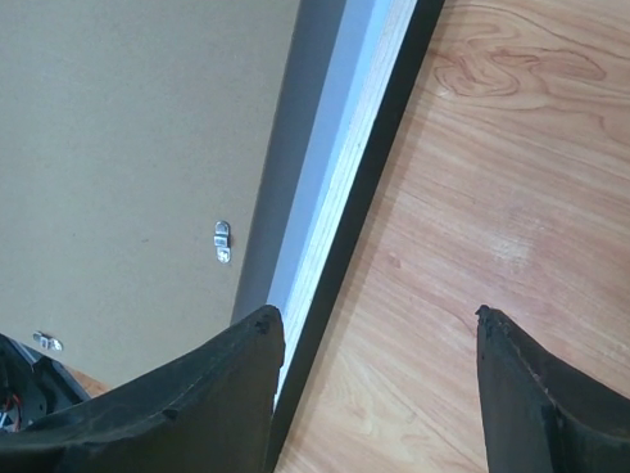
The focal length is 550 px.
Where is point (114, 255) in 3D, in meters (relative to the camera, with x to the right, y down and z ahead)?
(-0.116, 0.011, 0.344)

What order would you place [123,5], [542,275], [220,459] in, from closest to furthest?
1. [220,459]
2. [542,275]
3. [123,5]

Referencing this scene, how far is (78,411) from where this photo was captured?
8.5 centimetres

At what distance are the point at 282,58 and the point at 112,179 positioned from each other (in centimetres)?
12.7

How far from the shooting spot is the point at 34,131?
346mm

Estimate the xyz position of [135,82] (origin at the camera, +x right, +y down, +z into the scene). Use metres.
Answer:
(-0.093, -0.081, 0.309)

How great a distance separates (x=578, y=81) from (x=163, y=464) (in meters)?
0.21

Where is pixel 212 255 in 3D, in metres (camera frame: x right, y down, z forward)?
(-0.055, 0.011, 0.314)

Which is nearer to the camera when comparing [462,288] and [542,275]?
[542,275]

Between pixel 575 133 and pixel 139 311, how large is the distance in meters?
0.26

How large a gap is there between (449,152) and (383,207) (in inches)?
1.90

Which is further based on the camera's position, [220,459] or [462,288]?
[462,288]

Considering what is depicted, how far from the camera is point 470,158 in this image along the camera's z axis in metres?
0.25

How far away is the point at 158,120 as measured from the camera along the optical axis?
308mm

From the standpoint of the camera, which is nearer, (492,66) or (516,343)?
(516,343)

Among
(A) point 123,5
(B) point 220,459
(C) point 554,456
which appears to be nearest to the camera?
(C) point 554,456

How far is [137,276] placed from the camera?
0.34 m

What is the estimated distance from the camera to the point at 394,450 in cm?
29.2

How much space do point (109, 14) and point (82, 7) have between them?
0.057 feet

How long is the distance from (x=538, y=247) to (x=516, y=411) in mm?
160

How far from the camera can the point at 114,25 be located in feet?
1.00

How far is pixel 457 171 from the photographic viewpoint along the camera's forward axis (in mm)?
260

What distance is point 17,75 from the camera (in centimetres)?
34.1
